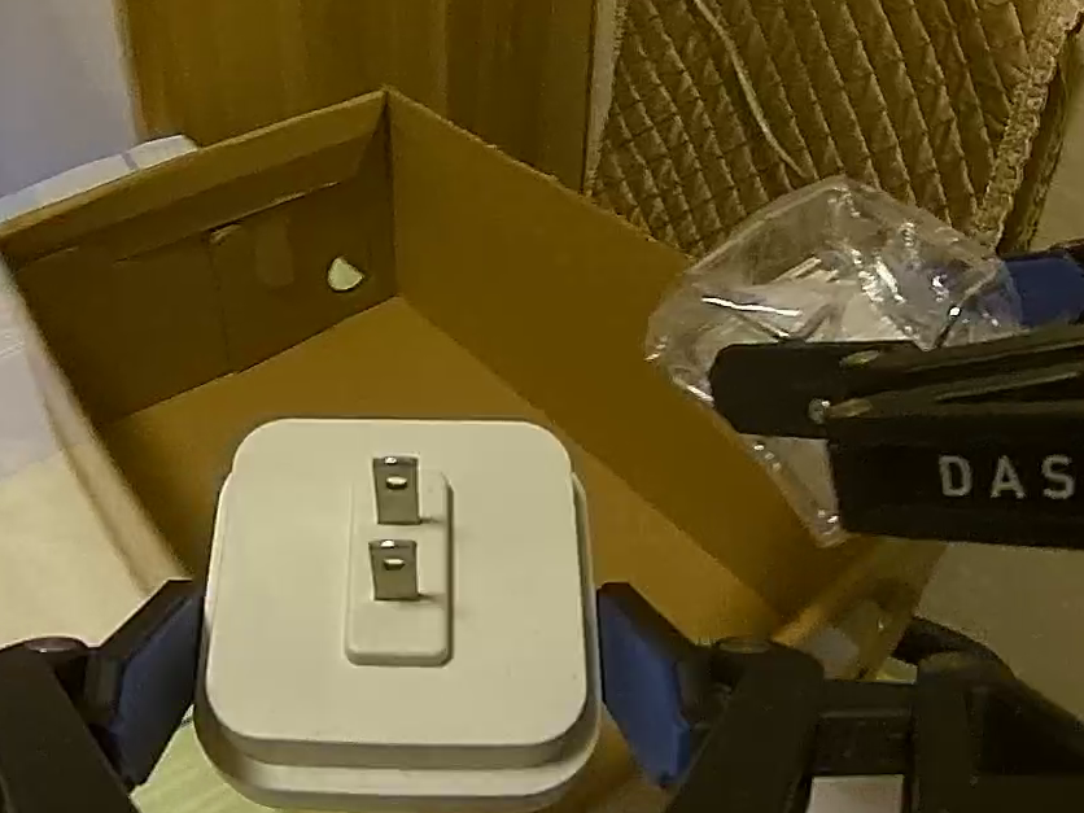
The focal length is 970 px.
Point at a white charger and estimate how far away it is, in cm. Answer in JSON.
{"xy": [402, 652], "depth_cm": 12.6}
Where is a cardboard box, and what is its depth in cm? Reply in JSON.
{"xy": [344, 261], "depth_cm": 50.9}
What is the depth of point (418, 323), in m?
0.53
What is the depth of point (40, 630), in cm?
38.0
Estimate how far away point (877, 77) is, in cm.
65.0
